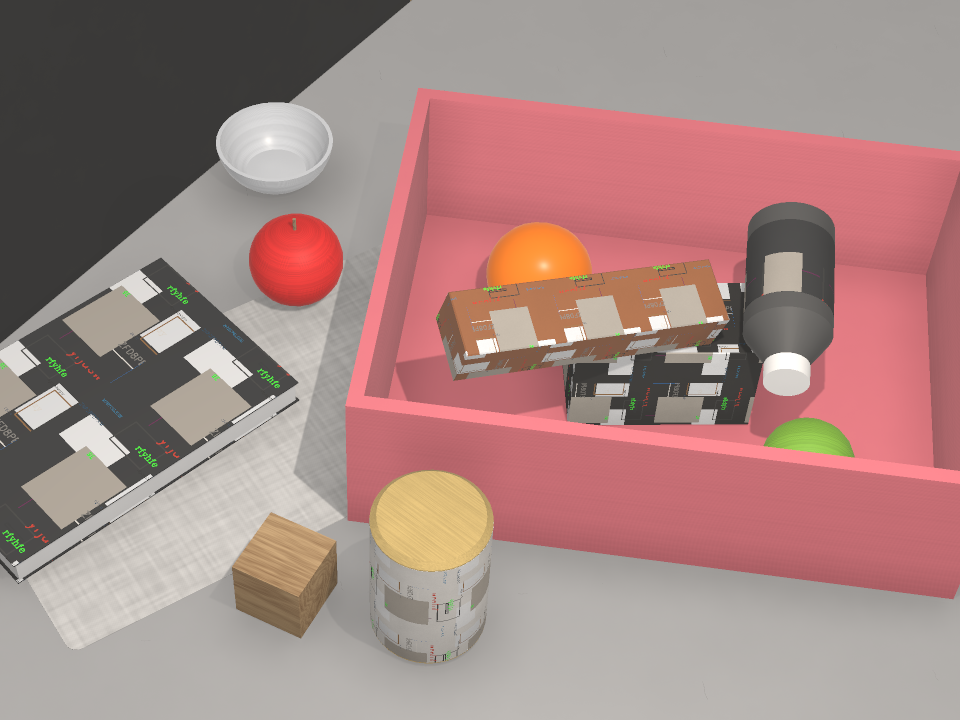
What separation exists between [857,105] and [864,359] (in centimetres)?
28.2

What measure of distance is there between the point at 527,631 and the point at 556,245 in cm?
28.0

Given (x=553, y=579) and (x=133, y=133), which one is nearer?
(x=553, y=579)

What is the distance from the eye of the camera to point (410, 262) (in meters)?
1.327

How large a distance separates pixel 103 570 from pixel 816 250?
1.670 feet

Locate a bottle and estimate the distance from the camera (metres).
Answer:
(789, 292), 1.187 metres

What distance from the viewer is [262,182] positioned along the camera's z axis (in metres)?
1.382

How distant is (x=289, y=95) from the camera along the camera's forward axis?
6.676 ft

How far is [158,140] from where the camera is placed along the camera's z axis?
1.860 m

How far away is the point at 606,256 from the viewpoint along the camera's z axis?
4.550ft

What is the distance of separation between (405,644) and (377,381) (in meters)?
0.177

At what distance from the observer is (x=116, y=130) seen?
70.51 inches

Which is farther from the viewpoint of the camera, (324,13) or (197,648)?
(324,13)

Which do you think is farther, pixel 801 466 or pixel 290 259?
pixel 290 259

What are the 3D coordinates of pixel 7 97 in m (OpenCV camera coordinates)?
(-0.418, -0.232, 1.629)

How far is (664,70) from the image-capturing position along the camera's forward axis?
5.035 feet

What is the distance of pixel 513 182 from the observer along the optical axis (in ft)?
4.498

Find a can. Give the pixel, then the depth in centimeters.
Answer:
[429,565], 107.1 centimeters

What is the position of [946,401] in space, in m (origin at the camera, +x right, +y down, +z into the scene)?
(0.317, 0.028, 1.253)
